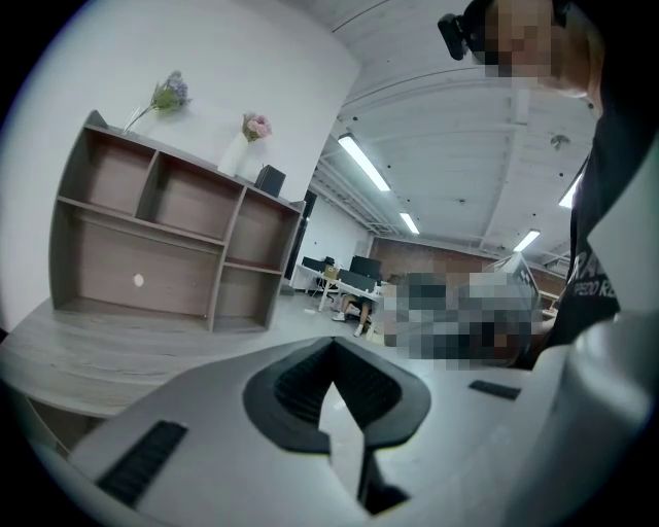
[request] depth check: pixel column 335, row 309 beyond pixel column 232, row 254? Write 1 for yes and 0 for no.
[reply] 1
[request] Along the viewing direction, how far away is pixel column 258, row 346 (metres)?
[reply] approximately 0.51 meters
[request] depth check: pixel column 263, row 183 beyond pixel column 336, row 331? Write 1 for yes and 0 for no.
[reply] 0
